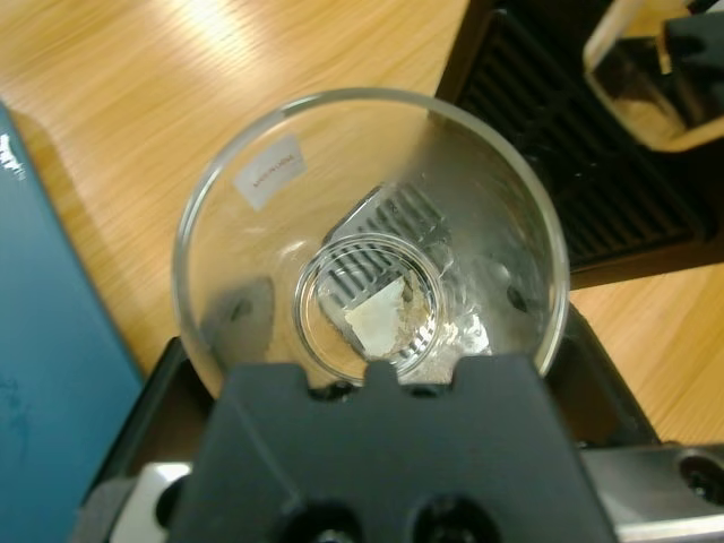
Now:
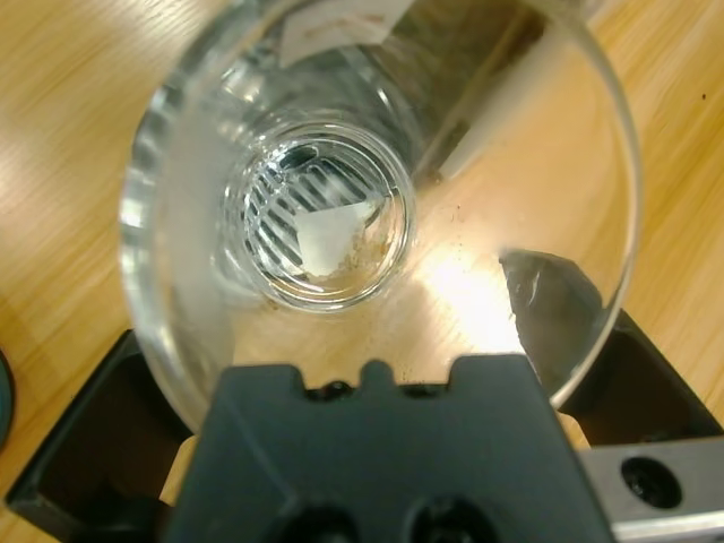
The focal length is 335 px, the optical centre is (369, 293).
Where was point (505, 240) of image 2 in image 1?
hidden
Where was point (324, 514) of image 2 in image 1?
on the gripper
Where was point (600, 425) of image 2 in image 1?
on the gripper
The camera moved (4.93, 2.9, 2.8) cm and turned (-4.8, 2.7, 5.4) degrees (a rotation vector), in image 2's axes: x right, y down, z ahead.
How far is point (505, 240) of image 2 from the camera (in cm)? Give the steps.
Match in image 1: hidden, so can't triangulate
Depth ≈ 16.0 cm
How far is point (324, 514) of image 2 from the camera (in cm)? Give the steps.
Match in image 1: it moves with the camera, so can't triangulate
Depth ≈ 4.1 cm
